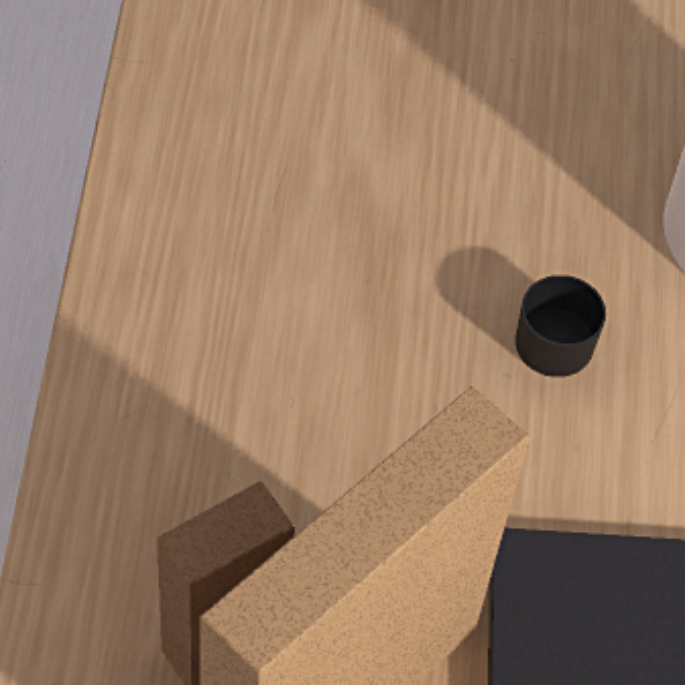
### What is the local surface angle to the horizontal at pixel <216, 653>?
around 90 deg

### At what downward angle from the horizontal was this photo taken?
around 57 deg

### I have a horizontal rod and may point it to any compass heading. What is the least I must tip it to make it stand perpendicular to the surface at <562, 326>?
around 90 deg

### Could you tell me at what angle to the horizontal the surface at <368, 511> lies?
around 0 deg

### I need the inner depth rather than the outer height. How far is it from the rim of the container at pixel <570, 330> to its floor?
around 2.6 centimeters

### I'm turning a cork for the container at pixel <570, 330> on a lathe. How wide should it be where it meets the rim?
around 3.9 centimeters

